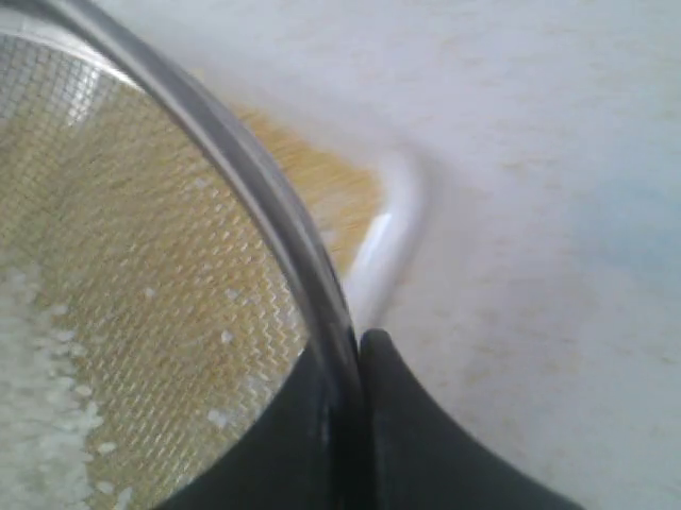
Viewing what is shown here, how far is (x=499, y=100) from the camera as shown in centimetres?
21.2

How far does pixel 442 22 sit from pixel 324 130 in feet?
0.206

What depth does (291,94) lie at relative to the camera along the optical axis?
214 mm

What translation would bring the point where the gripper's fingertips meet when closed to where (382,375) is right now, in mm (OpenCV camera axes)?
(6, -8, -27)

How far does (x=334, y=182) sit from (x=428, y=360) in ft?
0.282

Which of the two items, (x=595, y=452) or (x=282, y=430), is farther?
(x=595, y=452)

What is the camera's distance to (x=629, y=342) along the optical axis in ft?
0.724

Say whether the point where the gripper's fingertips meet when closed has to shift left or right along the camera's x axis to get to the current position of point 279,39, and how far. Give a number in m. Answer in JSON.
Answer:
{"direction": "left", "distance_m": 0.026}

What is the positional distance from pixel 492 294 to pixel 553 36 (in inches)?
4.17

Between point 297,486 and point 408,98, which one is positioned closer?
point 297,486

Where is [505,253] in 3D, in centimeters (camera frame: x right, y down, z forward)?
(6.9, 0.8, 21.9)

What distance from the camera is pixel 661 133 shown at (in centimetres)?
21.0

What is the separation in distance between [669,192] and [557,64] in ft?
0.227

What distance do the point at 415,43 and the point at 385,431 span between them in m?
0.172

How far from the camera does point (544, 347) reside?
0.222m

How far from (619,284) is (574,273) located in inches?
0.75

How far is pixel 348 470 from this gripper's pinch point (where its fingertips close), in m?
0.029

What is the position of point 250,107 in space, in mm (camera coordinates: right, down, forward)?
(-36, -51, 214)

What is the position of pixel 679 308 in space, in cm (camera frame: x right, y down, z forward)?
(14.0, 3.1, 21.8)

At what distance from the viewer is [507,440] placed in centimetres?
22.7

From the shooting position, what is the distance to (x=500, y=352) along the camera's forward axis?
0.732 ft

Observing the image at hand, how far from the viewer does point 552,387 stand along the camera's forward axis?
22.4 centimetres

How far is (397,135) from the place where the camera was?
215 millimetres

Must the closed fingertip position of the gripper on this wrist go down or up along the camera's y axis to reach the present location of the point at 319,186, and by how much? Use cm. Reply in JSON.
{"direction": "up", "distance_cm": 5.3}

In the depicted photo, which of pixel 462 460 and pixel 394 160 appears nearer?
pixel 462 460
